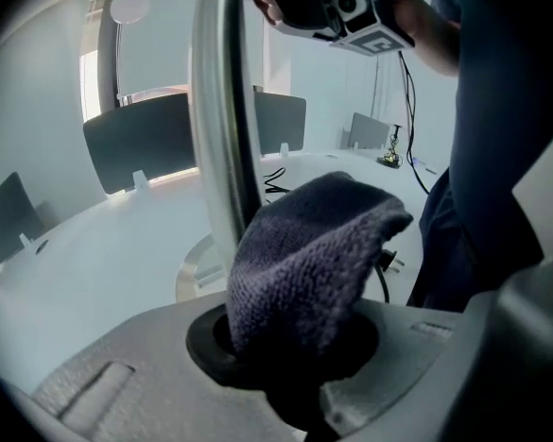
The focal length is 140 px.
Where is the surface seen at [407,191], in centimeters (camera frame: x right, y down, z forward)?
(44.0, -9.7, 36.6)

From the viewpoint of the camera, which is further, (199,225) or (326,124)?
(326,124)

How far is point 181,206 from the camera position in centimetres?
28.6

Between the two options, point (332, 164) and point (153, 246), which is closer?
point (153, 246)

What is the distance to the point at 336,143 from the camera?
84.1cm

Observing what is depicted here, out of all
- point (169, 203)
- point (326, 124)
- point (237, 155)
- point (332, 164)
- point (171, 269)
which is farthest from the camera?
point (326, 124)

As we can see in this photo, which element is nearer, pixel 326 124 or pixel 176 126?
pixel 176 126

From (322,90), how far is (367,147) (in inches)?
25.44

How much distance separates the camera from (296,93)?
517 millimetres

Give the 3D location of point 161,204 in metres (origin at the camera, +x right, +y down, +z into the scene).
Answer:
(-0.279, -0.038, 0.293)

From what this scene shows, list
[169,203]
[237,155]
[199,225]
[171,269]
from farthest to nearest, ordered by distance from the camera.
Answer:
[169,203] → [199,225] → [171,269] → [237,155]

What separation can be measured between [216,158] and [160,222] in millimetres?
266

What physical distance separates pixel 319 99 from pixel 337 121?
226 mm

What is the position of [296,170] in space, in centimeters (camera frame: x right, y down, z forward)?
(6.5, -16.8, 45.1)

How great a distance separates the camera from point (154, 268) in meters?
0.165

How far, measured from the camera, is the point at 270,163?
1.660 feet

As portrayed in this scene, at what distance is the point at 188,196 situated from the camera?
1.049 feet

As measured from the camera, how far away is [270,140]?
52.2 cm

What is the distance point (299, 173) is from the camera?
0.430 meters

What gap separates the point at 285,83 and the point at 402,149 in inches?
50.63

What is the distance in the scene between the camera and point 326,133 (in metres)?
0.750

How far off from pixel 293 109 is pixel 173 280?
0.673 metres
